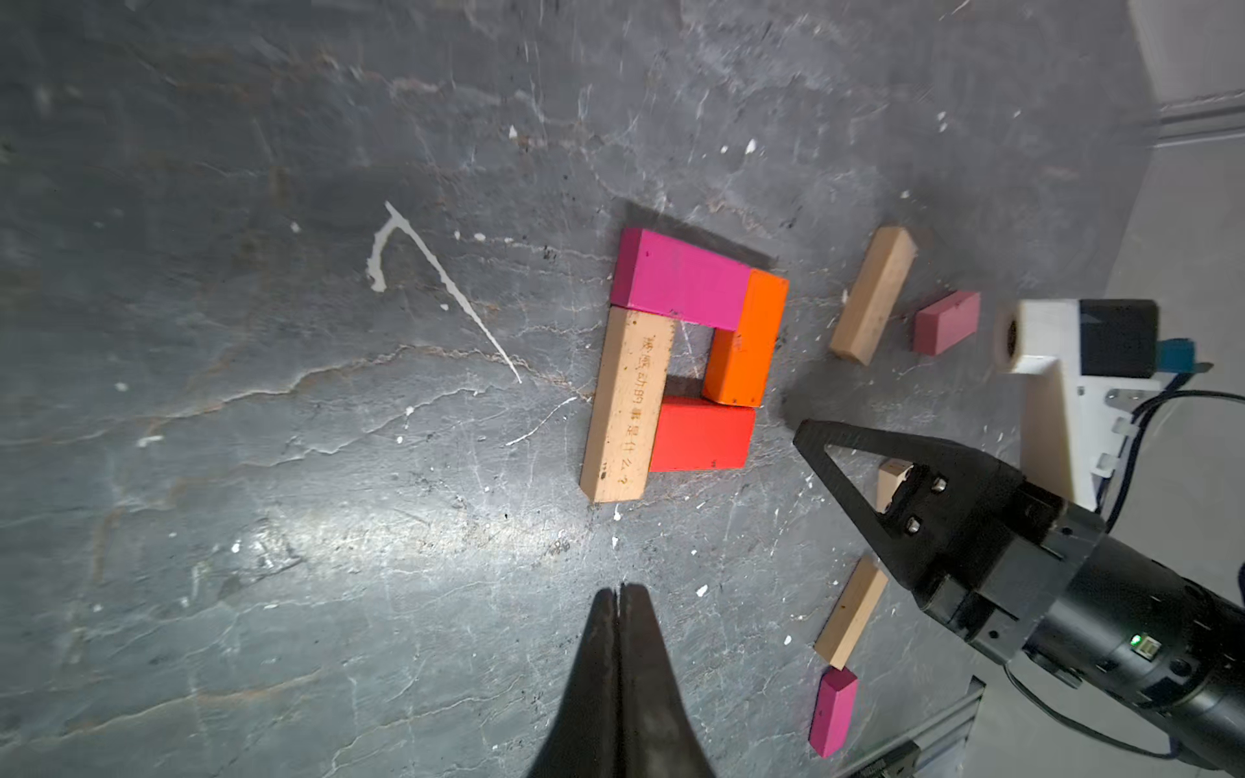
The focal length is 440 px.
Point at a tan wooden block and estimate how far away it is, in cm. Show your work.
Position in the image: (629, 382)
Opposite edges: (609, 501), (643, 312)
Apparent span = √((643 − 609)² + (501 − 312)²) = 192 px
Physical span ≈ 7.4 cm
Depth = focal length × physical span ÷ apparent span = 440 × 7.4 ÷ 192 = 17.0 cm
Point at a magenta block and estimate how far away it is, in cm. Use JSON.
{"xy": [681, 282], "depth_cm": 17.6}
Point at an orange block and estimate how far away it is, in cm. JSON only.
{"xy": [741, 354], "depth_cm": 20.3}
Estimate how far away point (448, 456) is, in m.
0.157
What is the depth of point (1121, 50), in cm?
40.4
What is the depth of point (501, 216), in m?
0.150
